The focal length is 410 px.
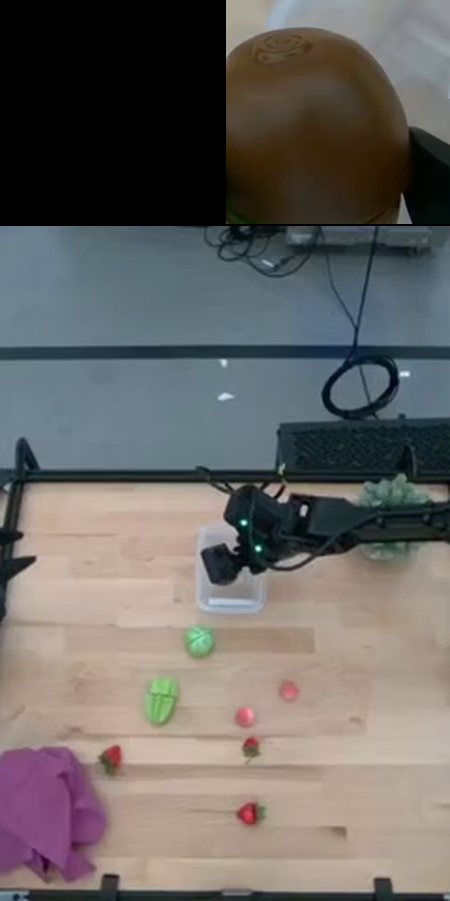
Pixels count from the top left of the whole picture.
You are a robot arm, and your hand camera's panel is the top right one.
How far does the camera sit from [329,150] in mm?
81

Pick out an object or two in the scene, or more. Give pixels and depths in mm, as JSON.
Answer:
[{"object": "kiwi", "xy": [310, 167], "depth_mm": 81}]

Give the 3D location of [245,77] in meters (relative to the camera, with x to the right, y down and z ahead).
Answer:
(-0.020, -0.007, 0.085)

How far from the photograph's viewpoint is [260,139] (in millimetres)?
81

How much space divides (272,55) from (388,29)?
0.101m

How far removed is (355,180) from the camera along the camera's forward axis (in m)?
0.084

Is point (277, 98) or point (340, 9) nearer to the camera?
point (277, 98)

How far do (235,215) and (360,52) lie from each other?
0.046 m

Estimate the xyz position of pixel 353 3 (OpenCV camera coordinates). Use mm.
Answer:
(6, -49, 183)

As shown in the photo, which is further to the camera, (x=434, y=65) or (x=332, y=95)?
(x=434, y=65)

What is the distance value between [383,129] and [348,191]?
0.014 metres

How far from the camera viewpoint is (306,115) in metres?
0.080

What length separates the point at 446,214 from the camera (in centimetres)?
8.7

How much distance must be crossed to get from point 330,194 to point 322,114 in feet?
0.052

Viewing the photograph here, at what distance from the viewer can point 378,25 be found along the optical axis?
7.08 inches

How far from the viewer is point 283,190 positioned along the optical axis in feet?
0.271

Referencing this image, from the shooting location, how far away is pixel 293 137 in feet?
0.263
